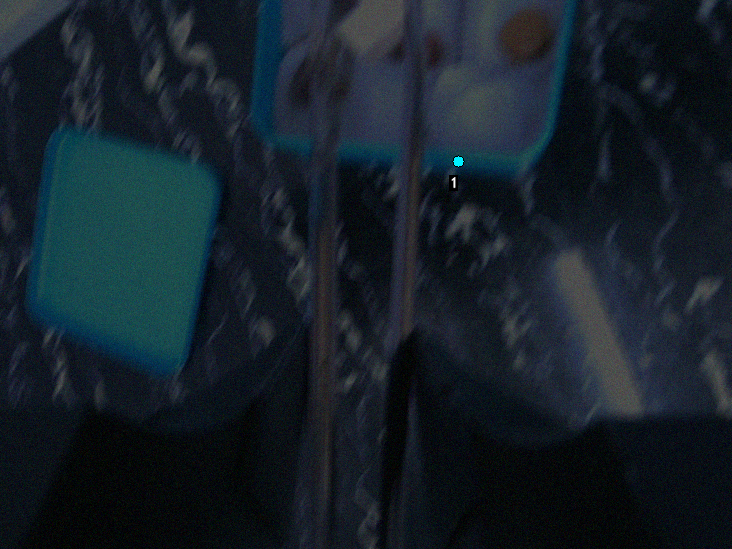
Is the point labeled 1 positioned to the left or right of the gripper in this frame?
right

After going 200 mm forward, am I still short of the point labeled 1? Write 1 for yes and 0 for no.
0

